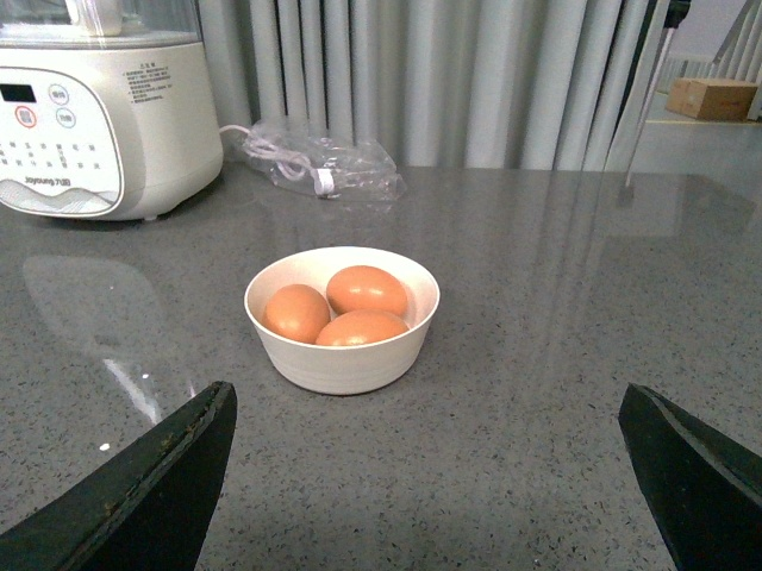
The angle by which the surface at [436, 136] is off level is 87 deg.
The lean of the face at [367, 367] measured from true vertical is 17 deg.
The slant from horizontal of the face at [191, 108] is 89 deg.
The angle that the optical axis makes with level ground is 29 deg.
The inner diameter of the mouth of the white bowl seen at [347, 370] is 11.2 cm.
